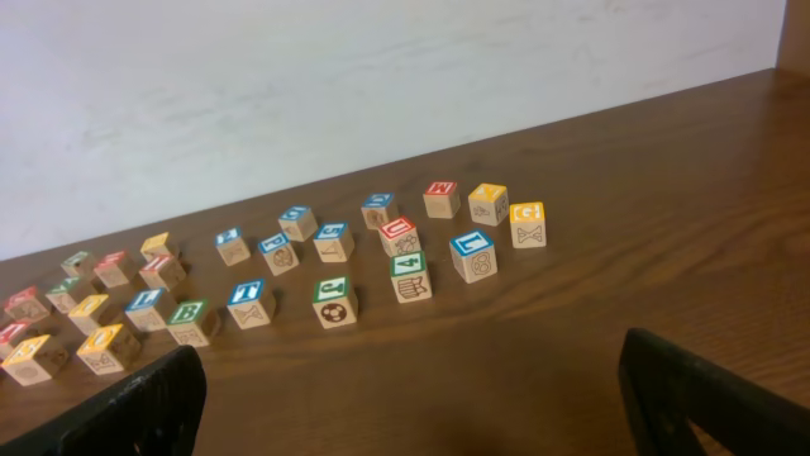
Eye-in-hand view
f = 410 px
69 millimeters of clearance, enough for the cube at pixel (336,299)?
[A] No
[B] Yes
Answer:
B
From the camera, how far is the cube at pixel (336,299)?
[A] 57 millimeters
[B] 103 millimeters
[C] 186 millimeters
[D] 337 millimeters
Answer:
D
